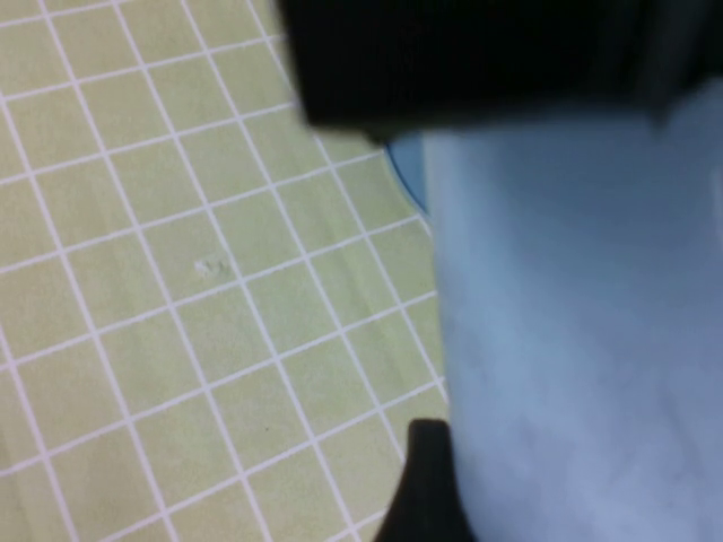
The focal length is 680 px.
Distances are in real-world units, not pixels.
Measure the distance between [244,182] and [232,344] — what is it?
0.091 m

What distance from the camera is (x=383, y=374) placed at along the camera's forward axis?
0.353 metres

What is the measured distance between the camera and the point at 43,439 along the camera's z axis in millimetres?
307

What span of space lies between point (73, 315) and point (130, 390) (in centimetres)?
4.5

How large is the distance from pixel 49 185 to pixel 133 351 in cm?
9.6

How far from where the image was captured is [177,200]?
358 mm

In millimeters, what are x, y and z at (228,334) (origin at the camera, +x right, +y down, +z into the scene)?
(-62, 28, 341)

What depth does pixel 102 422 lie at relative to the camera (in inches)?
12.38

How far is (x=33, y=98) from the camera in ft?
1.174

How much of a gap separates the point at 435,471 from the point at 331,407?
0.819 feet

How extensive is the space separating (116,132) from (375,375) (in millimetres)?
187

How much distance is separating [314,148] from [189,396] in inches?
6.07

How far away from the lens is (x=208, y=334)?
33.8 cm

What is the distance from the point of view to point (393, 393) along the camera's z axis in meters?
0.351

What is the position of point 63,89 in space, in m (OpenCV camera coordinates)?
(-0.152, -0.100, 0.363)

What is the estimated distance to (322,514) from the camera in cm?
32.4

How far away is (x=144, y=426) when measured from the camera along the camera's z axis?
0.318 m

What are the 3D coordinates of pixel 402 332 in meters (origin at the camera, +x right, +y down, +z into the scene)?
(0.027, 0.028, 0.363)
